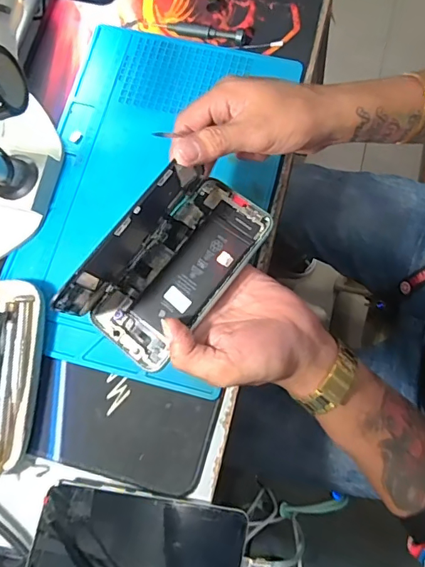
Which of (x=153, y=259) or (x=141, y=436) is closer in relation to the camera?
(x=153, y=259)

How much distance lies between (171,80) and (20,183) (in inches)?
7.06

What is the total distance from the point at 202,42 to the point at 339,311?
0.78 metres

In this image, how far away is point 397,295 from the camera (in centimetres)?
57.6

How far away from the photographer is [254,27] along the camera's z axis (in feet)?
1.49

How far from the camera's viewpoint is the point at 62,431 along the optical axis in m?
0.45

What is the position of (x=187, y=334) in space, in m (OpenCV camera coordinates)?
(-0.015, 0.033, 0.339)

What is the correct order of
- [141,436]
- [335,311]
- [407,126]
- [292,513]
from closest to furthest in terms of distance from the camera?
[407,126], [141,436], [292,513], [335,311]

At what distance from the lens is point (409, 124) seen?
330 millimetres

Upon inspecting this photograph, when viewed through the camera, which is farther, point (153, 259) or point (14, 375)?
point (14, 375)

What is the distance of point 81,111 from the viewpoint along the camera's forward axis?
1.572 feet

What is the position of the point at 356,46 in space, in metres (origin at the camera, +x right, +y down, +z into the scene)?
(0.462, -0.761, 1.319)

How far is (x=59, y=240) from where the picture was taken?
47.4 centimetres

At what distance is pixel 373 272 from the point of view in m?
0.59

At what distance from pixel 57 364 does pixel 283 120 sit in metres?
0.30

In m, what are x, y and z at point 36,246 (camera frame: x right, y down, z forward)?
(-0.166, -0.041, 0.472)

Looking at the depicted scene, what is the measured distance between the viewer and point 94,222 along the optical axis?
476mm

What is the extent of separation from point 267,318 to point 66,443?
0.731 feet

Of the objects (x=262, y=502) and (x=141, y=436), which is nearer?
(x=141, y=436)

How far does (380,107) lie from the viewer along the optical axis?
1.032ft

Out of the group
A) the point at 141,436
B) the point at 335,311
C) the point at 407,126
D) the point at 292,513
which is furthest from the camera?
the point at 335,311

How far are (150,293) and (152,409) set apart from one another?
12.5 cm

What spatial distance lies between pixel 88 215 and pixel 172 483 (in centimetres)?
26.0
